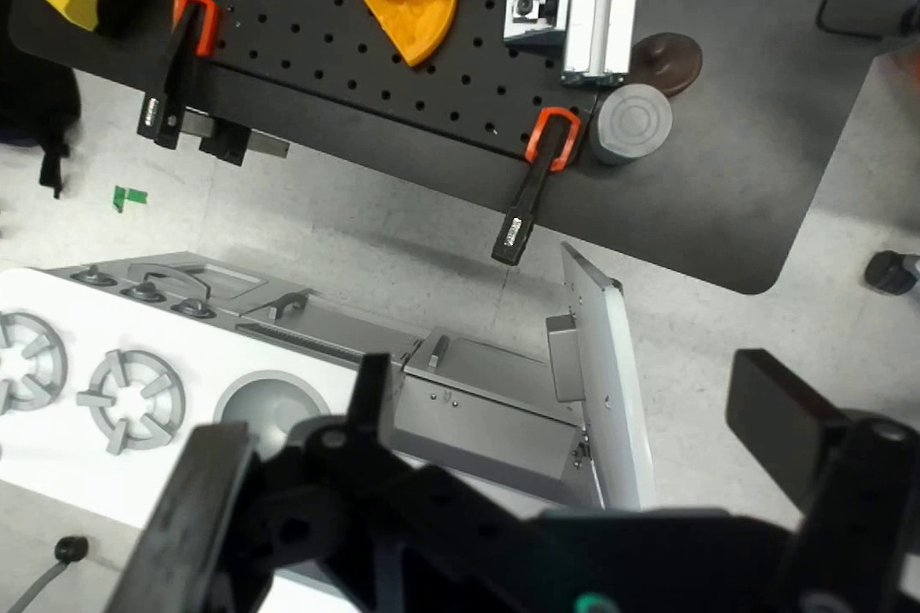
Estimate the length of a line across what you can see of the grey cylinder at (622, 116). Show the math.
Physical span ~ 4.4 cm
Endpoints: (608, 94), (648, 154)
Apparent span = sqrt((648 - 608)**2 + (154 - 94)**2) = 72 px
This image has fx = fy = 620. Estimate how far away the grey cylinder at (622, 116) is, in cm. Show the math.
Depth = focal length * physical span / apparent span = 620 * 4.4 / 72 = 37.9 cm
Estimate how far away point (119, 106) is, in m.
1.236
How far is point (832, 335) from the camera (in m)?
1.147
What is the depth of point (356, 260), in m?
1.235
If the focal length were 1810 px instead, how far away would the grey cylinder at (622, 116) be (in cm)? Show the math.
Depth = focal length * physical span / apparent span = 1810 * 4.4 / 72 = 110.6 cm
